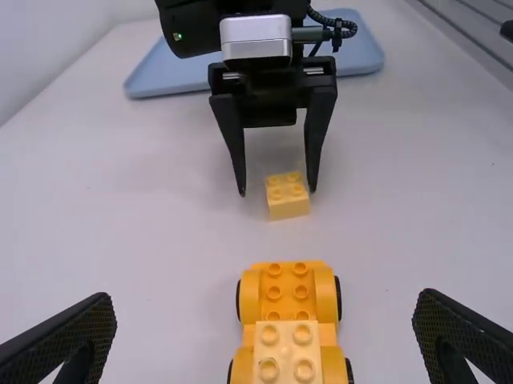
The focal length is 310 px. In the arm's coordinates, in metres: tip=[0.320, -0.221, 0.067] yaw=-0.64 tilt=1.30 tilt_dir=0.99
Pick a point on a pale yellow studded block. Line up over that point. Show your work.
Pale yellow studded block: pixel (287, 348)
Where the gripper would land: (291, 379)
Offset right in the picture: about -0.001 m
Offset up in the picture: about 0.013 m
Picture right, in the arm's axes = (cos(yaw), sin(yaw)) = (cos(-0.64), sin(-0.64)) = (0.802, -0.597)
Picture up, in the arm's axes = (-sin(yaw), cos(yaw)) = (0.597, 0.802)
Move = offset right * picture right + offset up * picture up = -0.001 * (0.802, -0.597) + 0.013 * (0.597, 0.802) = (0.007, 0.011) m
Goal = tip + move = (0.320, -0.221) + (0.007, 0.011) = (0.327, -0.210) m
Length of the move = sqrt(0.007^2 + 0.011^2) = 0.013 m
Lined up before the move (within 0.02 m)? 0.013 < 0.02, so yes
